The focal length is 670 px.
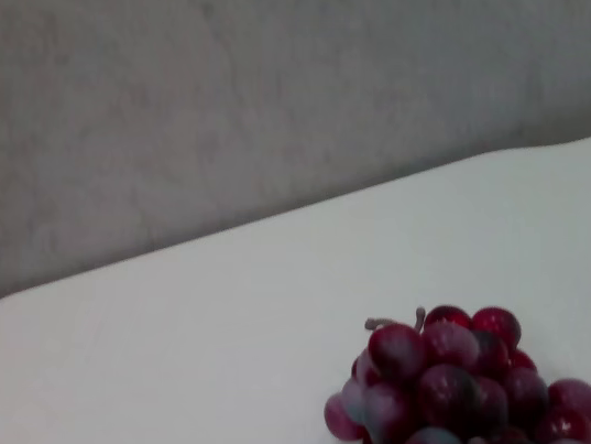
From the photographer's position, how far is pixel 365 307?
35.1 centimetres

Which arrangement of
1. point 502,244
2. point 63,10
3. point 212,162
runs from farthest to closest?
point 212,162, point 63,10, point 502,244

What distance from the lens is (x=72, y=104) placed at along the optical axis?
1.437 ft

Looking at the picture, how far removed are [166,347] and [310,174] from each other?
169 mm

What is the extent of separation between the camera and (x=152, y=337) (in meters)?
0.389

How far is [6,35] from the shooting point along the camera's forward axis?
0.418 metres

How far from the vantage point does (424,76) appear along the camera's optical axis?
44.9 centimetres

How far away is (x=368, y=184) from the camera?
0.490 metres

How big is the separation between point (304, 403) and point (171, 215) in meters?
0.225

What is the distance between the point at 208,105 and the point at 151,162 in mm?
58

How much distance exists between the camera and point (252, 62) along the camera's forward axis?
1.425ft

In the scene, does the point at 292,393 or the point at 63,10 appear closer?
the point at 292,393

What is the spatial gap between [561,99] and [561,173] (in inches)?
2.81

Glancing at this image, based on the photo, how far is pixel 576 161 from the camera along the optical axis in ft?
1.399

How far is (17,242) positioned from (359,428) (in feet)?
1.067

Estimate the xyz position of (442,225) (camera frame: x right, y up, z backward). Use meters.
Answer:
(0.087, -0.002, -0.401)

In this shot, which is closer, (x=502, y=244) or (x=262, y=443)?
(x=262, y=443)

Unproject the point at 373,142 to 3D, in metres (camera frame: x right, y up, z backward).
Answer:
(0.055, 0.056, -0.469)

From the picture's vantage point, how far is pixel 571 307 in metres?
0.304

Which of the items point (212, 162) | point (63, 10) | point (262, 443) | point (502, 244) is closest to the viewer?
point (262, 443)

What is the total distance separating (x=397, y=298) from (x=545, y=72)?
207mm

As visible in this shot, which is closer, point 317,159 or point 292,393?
point 292,393

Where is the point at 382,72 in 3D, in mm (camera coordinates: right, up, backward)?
(57, 99, -444)
